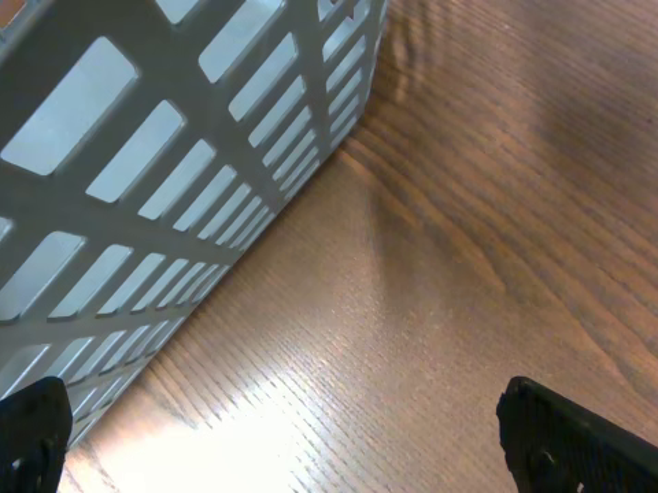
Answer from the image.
Input: Tell me whether the jaws would still fall short of the grey basket at <92, 137> once pushed 2.7 cm along their axis. Write 1 for yes and 0 for no.
Output: 0
Input: How much should the claw move across and up or down to aim at the grey basket at <92, 137>? No need to be exact.
Output: Left by 3 cm and up by 5 cm.
